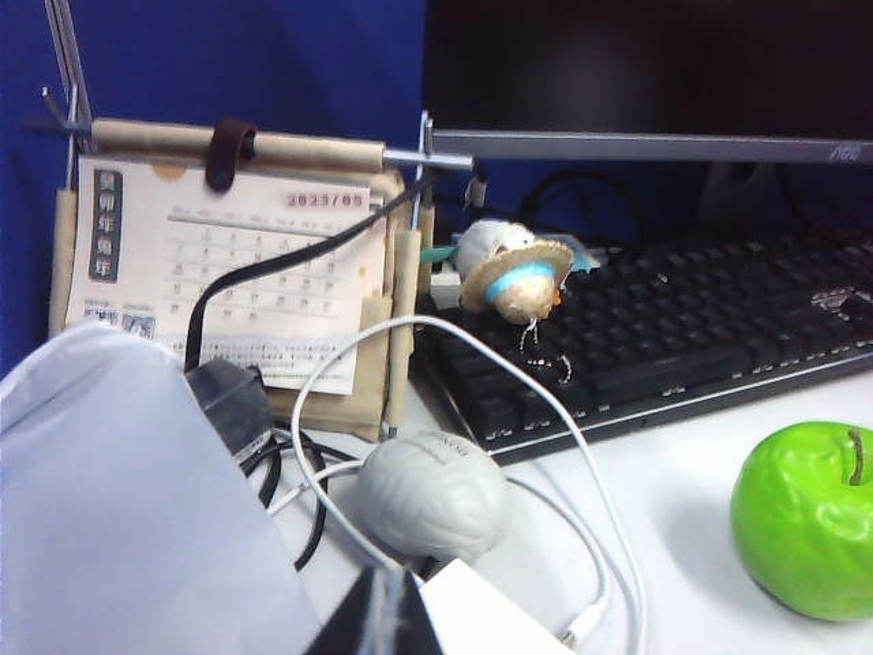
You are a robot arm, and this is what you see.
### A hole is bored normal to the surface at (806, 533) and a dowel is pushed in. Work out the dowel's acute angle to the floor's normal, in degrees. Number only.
71

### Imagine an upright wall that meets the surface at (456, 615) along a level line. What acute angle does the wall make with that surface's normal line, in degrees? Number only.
2

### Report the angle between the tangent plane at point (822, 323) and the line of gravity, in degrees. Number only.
83

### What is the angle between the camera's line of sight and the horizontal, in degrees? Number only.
31

